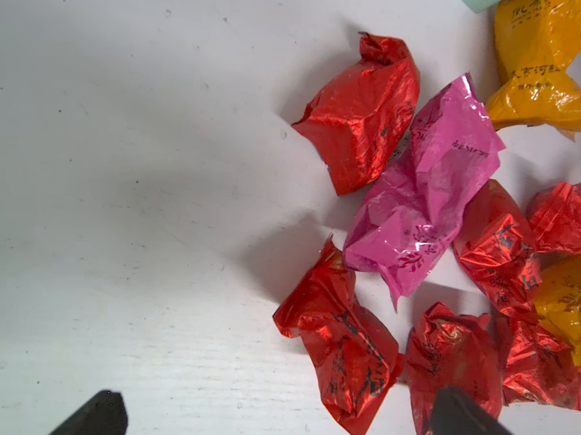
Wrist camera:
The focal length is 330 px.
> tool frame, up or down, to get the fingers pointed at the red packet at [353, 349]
down
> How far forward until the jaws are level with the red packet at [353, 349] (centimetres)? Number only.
5.4
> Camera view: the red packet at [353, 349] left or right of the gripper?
right
